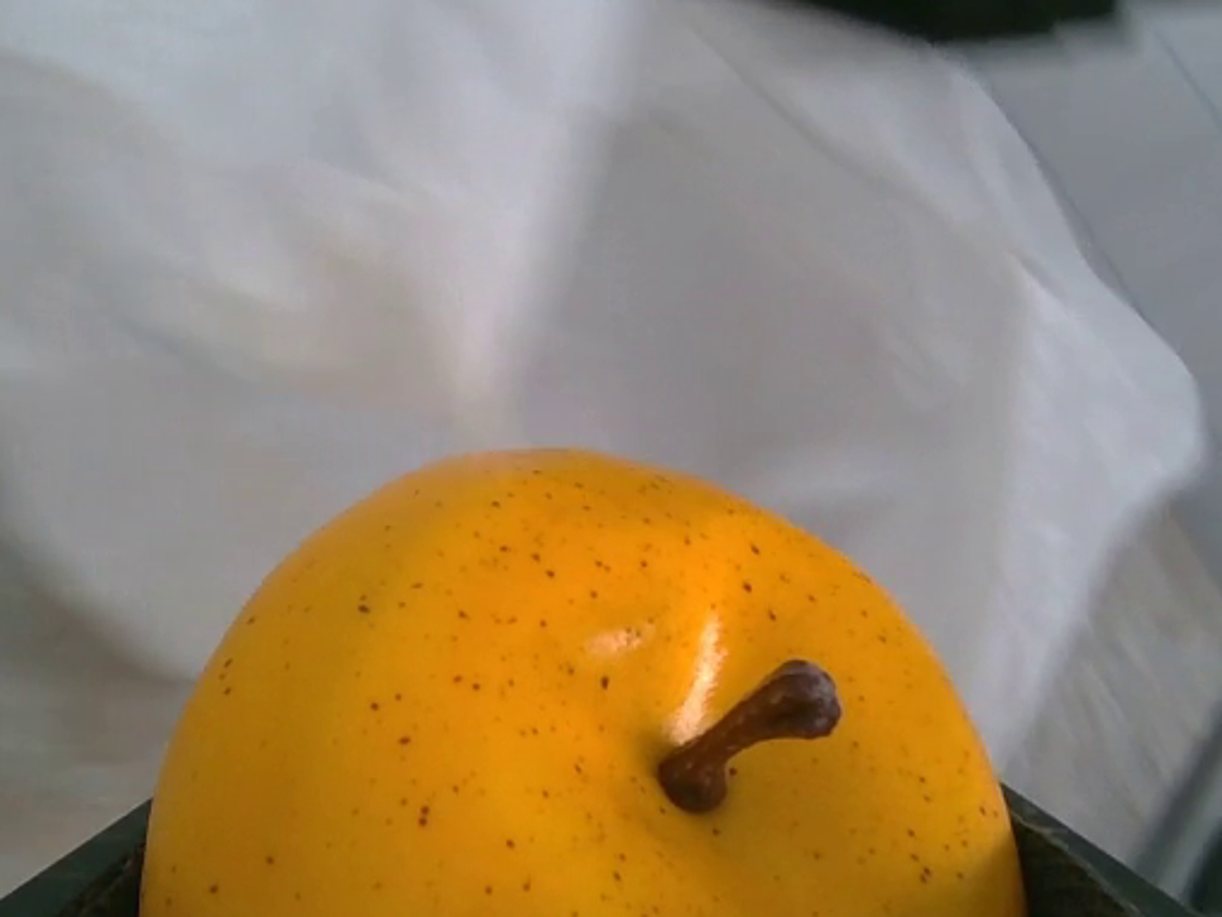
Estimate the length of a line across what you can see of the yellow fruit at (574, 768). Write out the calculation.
Real size ≈ 7.0 cm
Opposite edges: (164, 768), (990, 768)
Size in the image = 990 − 164 = 826 px
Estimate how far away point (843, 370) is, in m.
0.43
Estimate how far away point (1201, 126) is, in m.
0.55
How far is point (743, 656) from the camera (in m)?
0.08
